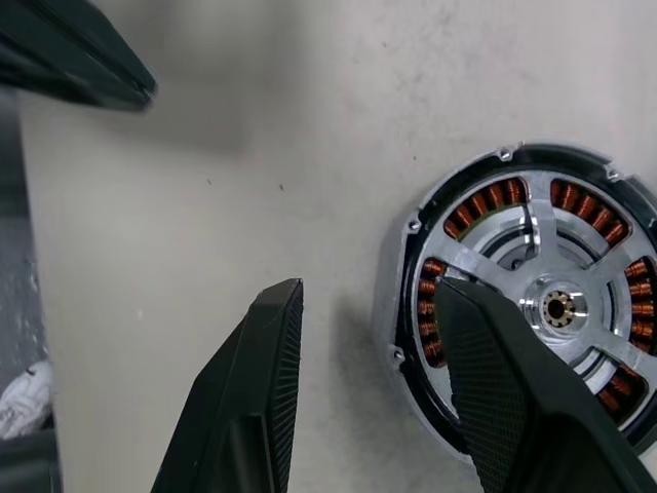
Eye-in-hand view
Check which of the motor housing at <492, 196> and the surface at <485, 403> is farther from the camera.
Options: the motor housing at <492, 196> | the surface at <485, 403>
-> the motor housing at <492, 196>
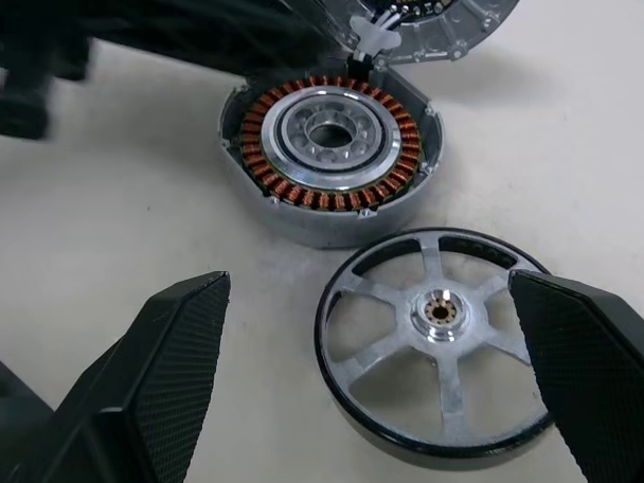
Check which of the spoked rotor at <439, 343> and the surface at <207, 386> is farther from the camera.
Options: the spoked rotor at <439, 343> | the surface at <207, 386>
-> the spoked rotor at <439, 343>
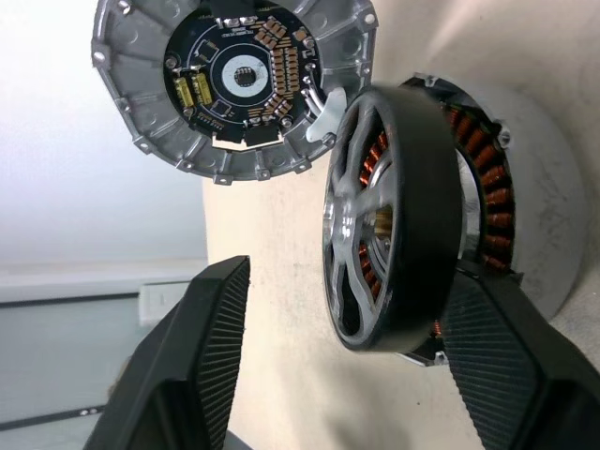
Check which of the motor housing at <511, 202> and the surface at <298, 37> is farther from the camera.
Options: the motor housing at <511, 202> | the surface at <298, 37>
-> the surface at <298, 37>
